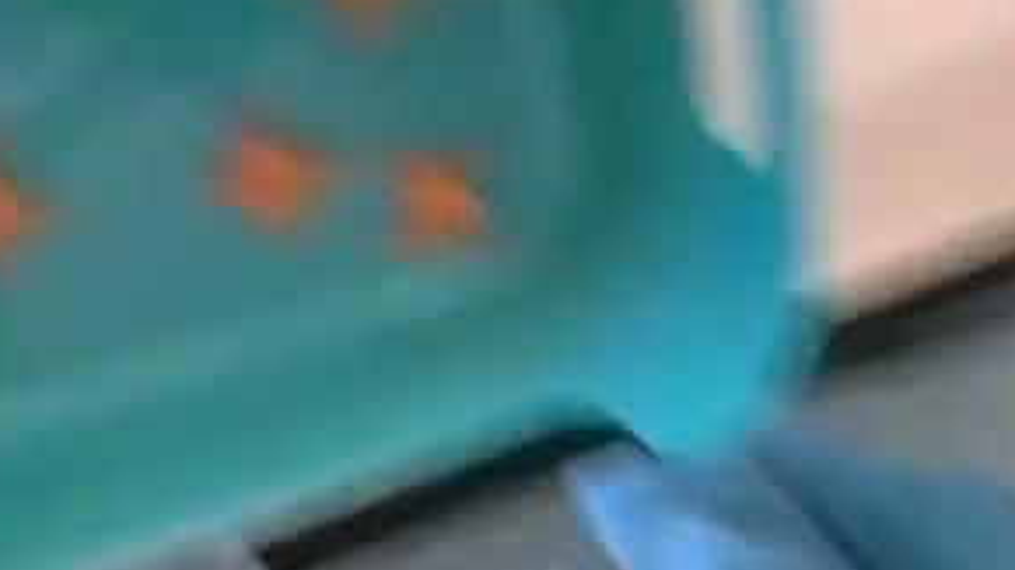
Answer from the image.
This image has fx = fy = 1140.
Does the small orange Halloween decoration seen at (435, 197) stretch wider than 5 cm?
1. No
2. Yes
1
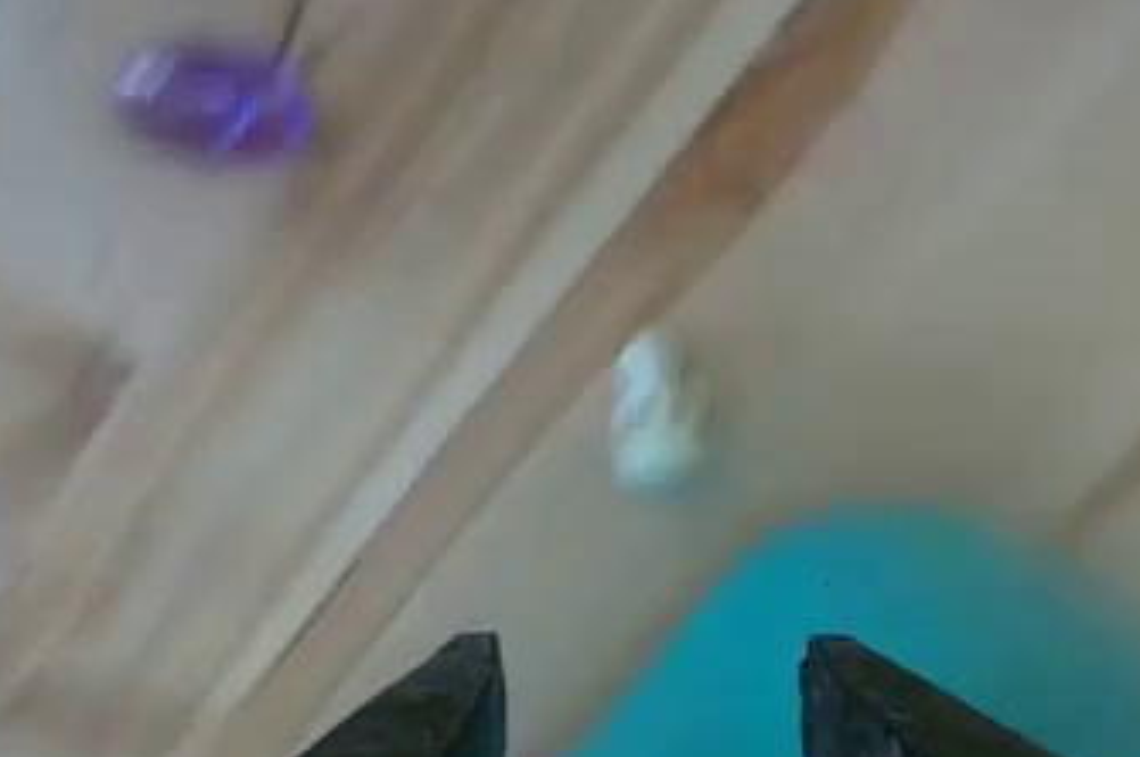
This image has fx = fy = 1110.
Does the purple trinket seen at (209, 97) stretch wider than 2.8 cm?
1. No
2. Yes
1
